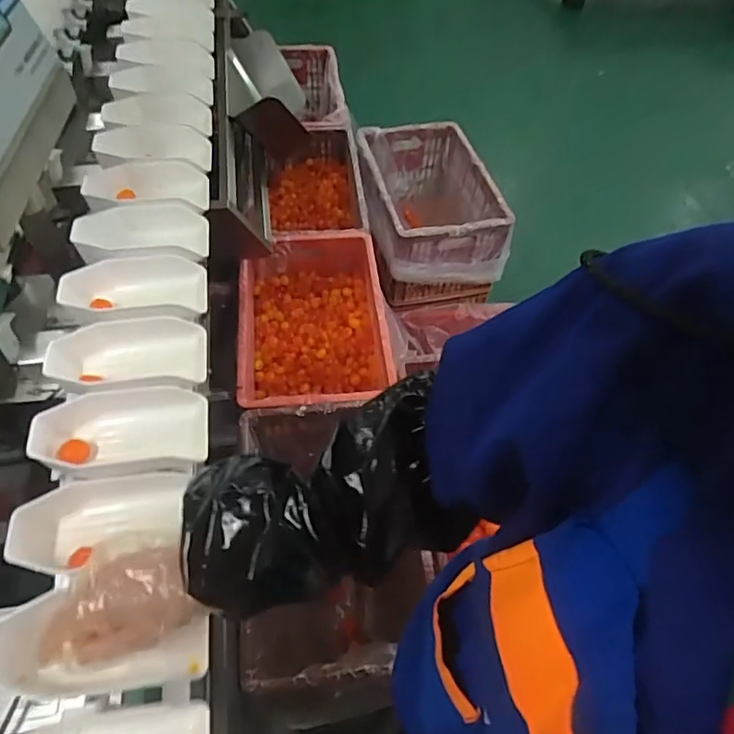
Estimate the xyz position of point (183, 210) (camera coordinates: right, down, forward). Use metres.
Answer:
(-0.257, -0.220, 0.772)

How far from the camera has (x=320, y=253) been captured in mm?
1330

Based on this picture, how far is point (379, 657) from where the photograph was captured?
2.753 ft

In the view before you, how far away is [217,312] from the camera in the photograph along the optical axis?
1256 mm

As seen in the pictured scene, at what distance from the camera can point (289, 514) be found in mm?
403

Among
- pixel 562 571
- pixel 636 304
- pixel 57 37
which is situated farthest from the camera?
pixel 57 37

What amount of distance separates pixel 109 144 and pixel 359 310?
618mm

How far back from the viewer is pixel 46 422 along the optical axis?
58.4 cm

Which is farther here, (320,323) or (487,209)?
(487,209)

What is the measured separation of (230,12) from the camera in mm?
1591

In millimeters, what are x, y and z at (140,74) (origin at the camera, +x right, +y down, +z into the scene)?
(-395, -509, 957)

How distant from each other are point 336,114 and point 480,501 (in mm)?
1510

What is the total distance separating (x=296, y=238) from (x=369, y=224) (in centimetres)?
17.6

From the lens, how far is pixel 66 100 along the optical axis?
0.753m

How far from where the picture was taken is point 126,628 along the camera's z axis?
389 mm

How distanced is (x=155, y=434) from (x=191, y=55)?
31.63 inches

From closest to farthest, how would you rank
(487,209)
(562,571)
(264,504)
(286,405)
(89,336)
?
(562,571) → (264,504) → (89,336) → (286,405) → (487,209)

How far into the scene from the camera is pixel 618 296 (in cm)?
23.2

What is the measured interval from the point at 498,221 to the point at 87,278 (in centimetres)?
98.5

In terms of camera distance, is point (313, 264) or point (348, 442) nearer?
point (348, 442)

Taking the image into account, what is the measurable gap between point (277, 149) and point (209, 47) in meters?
0.379

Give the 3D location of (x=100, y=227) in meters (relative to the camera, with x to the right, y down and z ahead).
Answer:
(-0.362, -0.189, 0.747)

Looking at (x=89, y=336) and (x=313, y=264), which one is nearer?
(x=89, y=336)
